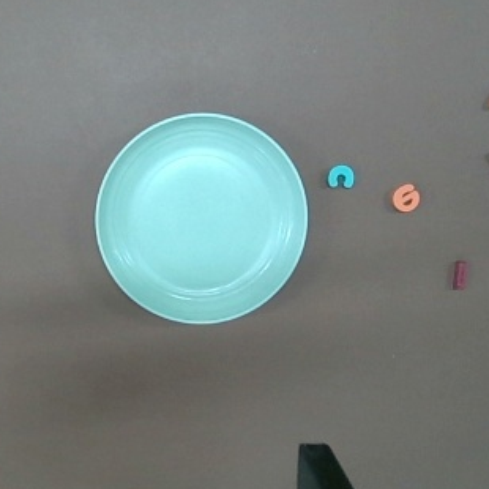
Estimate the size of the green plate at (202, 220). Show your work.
Actual size: about 19.8 cm
Opposite edges: (95, 219), (308, 219)
Apparent size = 308 - 95 = 213 px
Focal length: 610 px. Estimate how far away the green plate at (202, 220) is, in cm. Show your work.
Depth = focal length * actual size / apparent size = 610 * 19.8 / 213 = 56.7 cm
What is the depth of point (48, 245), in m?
0.595
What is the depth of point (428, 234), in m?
0.598
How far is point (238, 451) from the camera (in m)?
0.623
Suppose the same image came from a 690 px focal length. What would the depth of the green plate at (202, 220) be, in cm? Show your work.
Depth = focal length * actual size / apparent size = 690 * 19.8 / 213 = 64.1 cm
